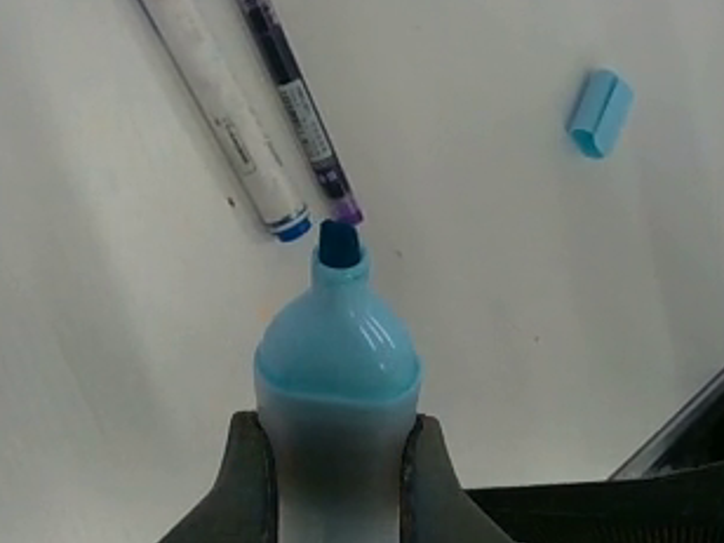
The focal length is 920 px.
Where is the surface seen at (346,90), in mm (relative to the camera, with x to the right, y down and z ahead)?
(-6, -69, 358)

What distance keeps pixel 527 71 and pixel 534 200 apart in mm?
59

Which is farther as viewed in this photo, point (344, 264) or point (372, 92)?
point (372, 92)

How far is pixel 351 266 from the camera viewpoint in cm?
11.7

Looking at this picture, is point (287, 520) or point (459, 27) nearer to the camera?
point (287, 520)

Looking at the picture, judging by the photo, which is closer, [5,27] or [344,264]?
[344,264]

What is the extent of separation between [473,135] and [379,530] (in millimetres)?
286

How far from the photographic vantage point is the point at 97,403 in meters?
0.286

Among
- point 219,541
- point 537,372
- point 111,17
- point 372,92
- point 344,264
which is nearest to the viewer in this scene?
point 219,541

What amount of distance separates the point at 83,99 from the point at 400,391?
195 millimetres

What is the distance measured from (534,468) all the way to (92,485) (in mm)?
226

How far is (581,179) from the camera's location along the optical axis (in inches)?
18.13

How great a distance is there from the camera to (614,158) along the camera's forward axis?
480 millimetres

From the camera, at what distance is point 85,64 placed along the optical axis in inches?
11.27

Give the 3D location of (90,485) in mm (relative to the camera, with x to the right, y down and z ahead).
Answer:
(-85, 67, 284)

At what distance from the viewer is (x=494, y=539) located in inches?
3.92

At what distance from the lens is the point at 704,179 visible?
54.2 cm

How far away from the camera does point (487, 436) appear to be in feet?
1.351

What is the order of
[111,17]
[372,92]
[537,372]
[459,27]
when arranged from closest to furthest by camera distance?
[111,17] → [372,92] → [459,27] → [537,372]

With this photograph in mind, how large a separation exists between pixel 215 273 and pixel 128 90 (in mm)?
66

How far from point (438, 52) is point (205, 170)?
12.8cm

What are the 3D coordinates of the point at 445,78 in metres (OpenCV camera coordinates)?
(0.035, -0.081, 0.394)

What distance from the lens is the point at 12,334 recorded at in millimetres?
269
